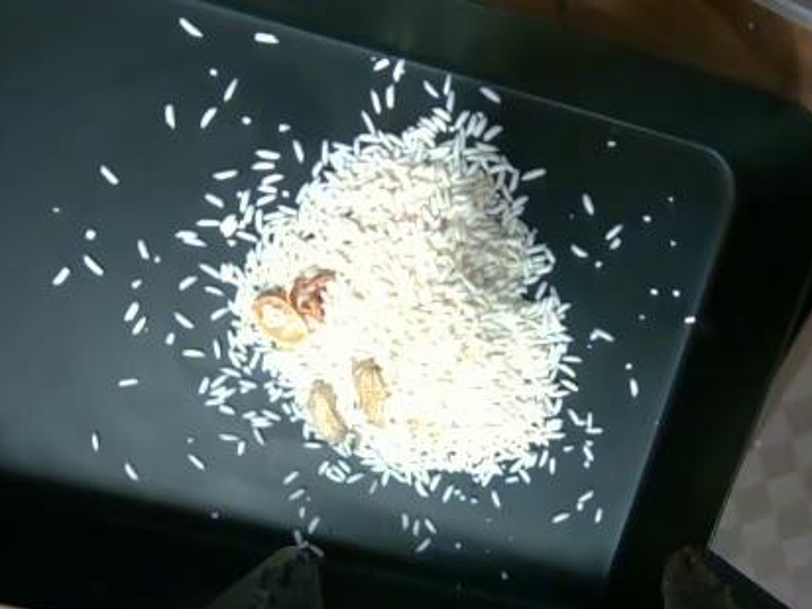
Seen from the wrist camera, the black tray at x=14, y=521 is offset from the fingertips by 15.4 centimetres left.
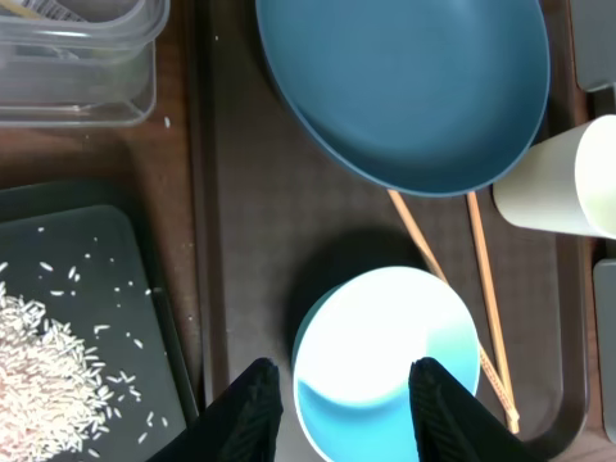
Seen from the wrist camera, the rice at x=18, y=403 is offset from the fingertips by 15.8 centimetres left.
